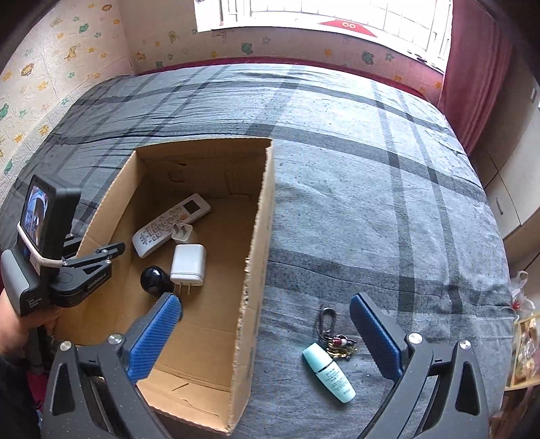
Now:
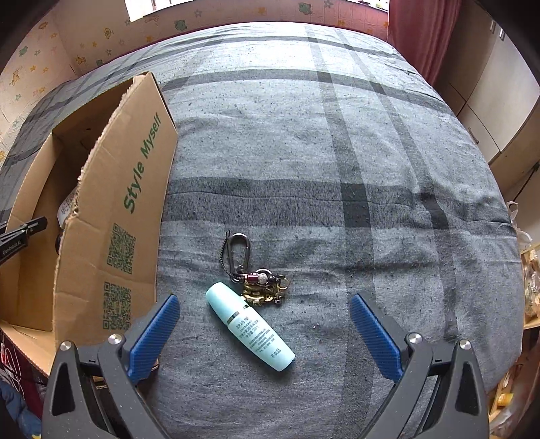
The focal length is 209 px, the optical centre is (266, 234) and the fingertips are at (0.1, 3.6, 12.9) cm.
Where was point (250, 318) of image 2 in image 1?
[335, 369]
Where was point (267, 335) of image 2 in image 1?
[343, 380]
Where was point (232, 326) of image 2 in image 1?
[321, 374]
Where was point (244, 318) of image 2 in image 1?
[332, 369]
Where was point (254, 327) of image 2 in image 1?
[337, 374]
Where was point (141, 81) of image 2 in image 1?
[271, 154]
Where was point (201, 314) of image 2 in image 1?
[296, 363]
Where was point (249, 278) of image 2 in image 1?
[335, 341]
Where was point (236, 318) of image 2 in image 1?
[326, 369]
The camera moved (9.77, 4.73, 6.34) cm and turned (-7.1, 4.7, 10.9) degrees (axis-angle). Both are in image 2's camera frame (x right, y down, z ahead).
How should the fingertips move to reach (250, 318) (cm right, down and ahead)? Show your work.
Same point in image 1: (335, 369)
Lens distortion: too large to triangulate
Estimated depth ~ 14.6 cm
Right of the camera ~ -1.2 cm
Down from the camera ~ 6.3 cm
Offset = (right, down, depth) - fingertips = (-1.2, 6.3, 14.6) - (0.1, 3.6, 12.9) = (-1.3, 2.7, 1.7) cm
Would closing now pinch that exact spot? no
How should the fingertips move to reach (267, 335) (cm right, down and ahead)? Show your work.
Same point in image 1: (343, 380)
Lens distortion: too large to triangulate
Estimated depth ~ 14.1 cm
Right of the camera ~ 0.0 cm
Down from the camera ~ 7.5 cm
Offset = (right, down, depth) - fingertips = (0.0, 7.5, 14.1) - (0.1, 3.6, 12.9) = (-0.1, 3.9, 1.2) cm
Would closing now pinch that exact spot? no
